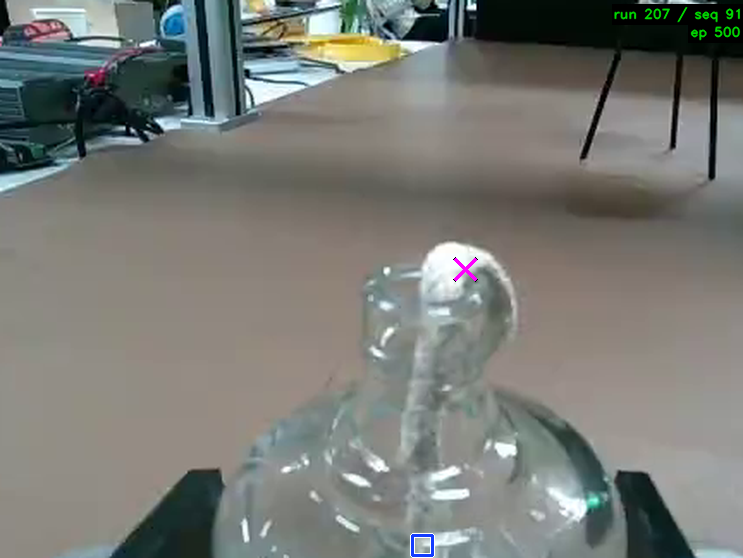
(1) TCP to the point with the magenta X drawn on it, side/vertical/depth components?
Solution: Right: 1.0 cm / up: 5.4 cm / back: 3.3 cm.
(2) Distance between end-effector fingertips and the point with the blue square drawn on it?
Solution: 5.2 cm.
